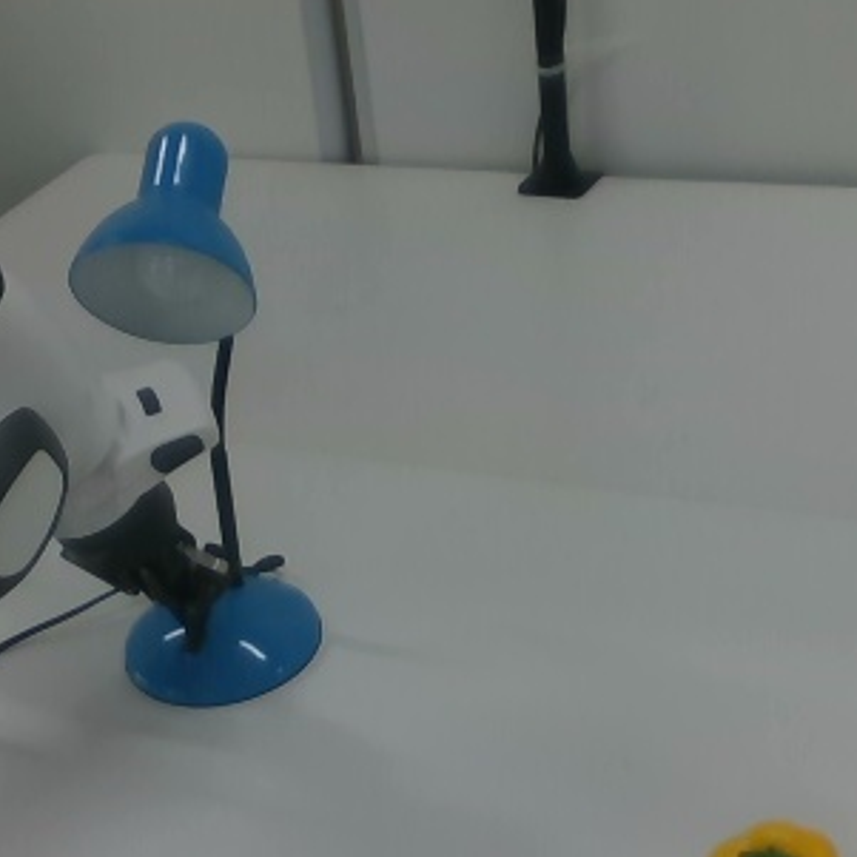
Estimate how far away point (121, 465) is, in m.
0.98
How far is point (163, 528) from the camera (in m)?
1.05
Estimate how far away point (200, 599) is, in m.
1.11
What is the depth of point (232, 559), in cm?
108.6
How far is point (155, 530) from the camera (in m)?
1.05
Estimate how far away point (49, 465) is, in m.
0.91
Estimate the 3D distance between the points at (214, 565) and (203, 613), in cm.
8.5
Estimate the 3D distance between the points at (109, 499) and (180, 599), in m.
0.15
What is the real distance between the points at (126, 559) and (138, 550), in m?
0.009
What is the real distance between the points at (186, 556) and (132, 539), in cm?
5.3
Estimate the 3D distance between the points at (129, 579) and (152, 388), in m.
0.15
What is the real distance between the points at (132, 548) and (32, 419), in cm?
15.3
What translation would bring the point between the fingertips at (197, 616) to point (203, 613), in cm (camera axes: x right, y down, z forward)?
0.6, -0.3, -2.4
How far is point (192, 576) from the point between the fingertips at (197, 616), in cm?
5.3
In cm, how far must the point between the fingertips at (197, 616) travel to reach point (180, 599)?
5.7
